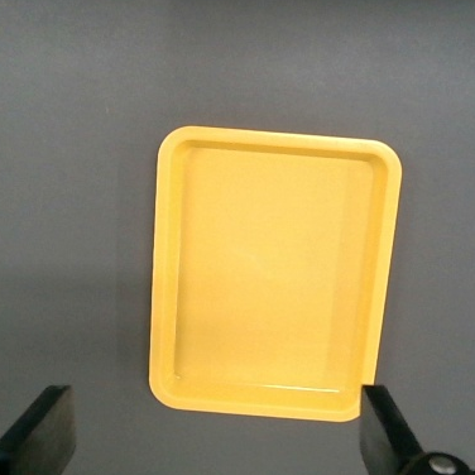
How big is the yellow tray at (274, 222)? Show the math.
Actual size ~ 33.1 cm
Edges: (260, 415), (282, 134)
Size in the image = sqrt((282 - 260)**2 + (415 - 134)**2) = 282 px
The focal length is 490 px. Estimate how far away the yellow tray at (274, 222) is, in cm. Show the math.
Distance from the camera = focal length * actual size / size in the image = 490 * 33.1 / 282 = 57.5 cm
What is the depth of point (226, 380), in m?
0.603
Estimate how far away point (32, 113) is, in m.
0.556
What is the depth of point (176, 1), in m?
0.528
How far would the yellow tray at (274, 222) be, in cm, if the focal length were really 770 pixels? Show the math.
Distance from the camera = focal length * actual size / size in the image = 770 * 33.1 / 282 = 90.4 cm
